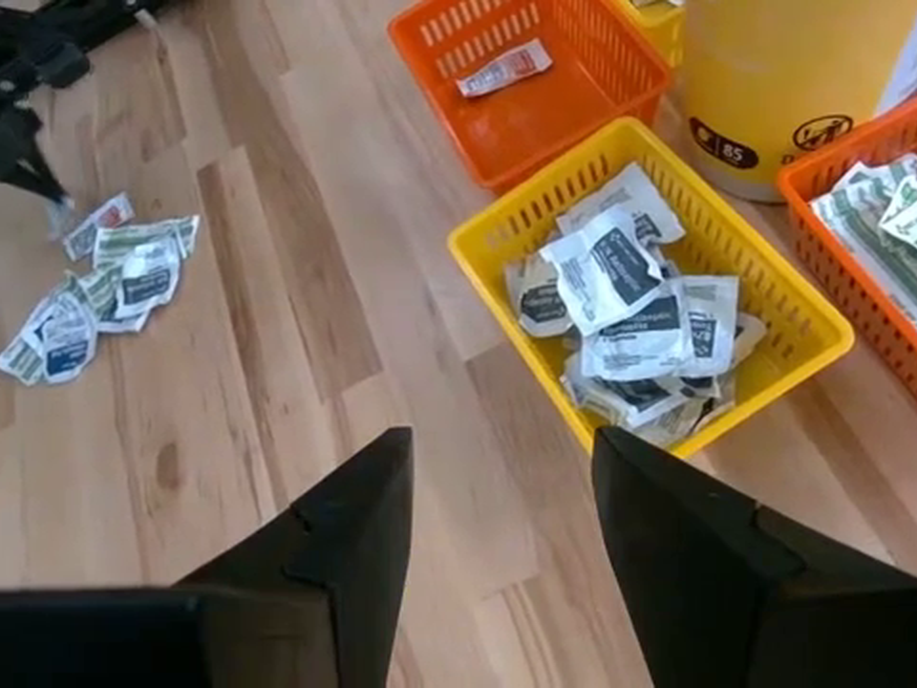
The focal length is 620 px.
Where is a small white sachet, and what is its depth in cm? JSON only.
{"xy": [608, 270], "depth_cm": 29.6}
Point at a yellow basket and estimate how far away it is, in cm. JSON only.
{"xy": [723, 249], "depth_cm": 29.1}
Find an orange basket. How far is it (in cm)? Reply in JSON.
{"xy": [520, 125], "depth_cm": 39.6}
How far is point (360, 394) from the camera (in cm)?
36.7
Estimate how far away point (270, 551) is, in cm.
6.4
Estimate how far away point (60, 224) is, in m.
0.51
